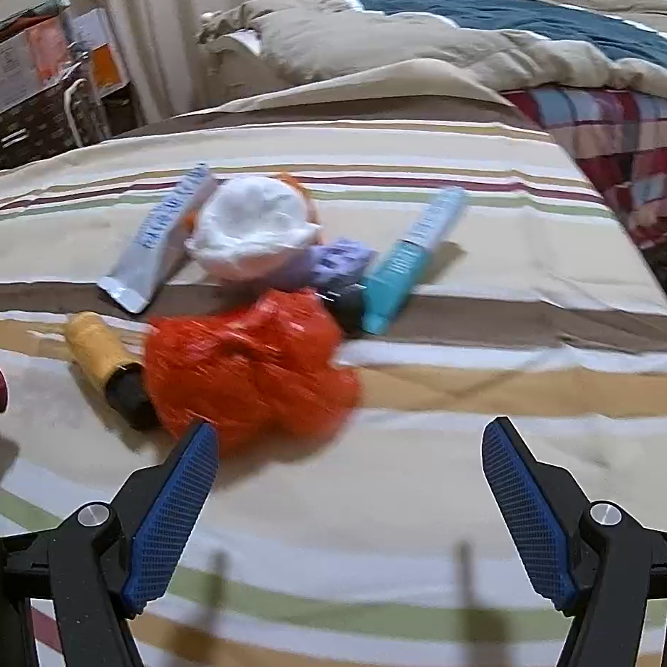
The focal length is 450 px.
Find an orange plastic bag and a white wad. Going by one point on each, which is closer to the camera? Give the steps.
Orange plastic bag: pixel (248, 372), depth ~ 14.7 cm
White wad: pixel (252, 228), depth ~ 18.4 cm
Comparison: 14.7 < 18.4
Closer to the camera: orange plastic bag
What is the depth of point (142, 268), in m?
0.227
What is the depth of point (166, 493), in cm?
8.1
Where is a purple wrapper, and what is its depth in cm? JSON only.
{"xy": [342, 261], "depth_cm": 21.1}
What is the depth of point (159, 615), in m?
0.112
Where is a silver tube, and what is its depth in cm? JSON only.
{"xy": [162, 244], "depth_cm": 22.9}
